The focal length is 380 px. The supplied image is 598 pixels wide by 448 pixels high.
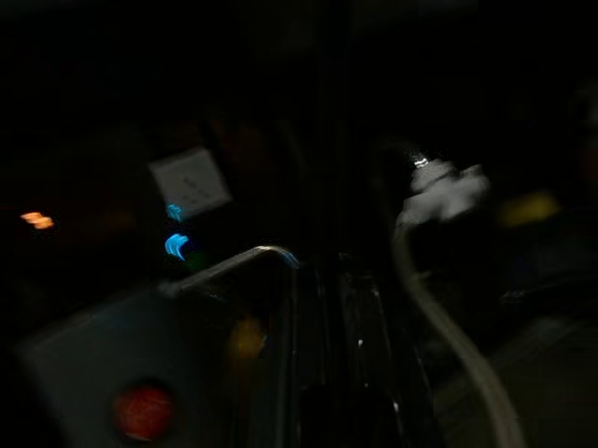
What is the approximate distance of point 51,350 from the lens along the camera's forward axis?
27.5cm

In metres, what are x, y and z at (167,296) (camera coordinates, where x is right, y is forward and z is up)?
(-0.107, 0.310, -0.058)

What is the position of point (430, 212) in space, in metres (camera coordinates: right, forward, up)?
(0.134, 0.374, 0.014)

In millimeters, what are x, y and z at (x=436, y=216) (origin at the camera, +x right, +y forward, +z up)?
(142, 379, 10)

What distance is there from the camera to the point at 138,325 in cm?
29.3

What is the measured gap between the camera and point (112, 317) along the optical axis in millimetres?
287

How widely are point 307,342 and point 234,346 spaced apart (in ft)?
1.381

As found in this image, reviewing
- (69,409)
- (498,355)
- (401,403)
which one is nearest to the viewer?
(401,403)

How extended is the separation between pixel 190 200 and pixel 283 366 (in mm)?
480

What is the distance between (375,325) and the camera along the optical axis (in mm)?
74

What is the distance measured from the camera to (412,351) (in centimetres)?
7.2

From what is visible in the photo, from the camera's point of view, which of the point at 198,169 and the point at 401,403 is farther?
the point at 198,169

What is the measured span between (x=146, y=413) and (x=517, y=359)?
1.550 ft

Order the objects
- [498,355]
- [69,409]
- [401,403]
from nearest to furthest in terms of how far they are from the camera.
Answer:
[401,403], [69,409], [498,355]

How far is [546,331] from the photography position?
20.92 inches

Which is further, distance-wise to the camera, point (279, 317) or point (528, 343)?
point (528, 343)

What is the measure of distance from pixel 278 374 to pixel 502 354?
1.812 ft

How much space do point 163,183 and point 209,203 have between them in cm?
6.7

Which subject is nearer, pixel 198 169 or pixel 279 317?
pixel 279 317

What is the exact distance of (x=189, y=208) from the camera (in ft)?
1.697

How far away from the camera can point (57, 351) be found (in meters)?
0.276

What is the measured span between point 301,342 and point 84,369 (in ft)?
0.901

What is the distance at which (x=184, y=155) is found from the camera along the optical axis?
1.716 ft
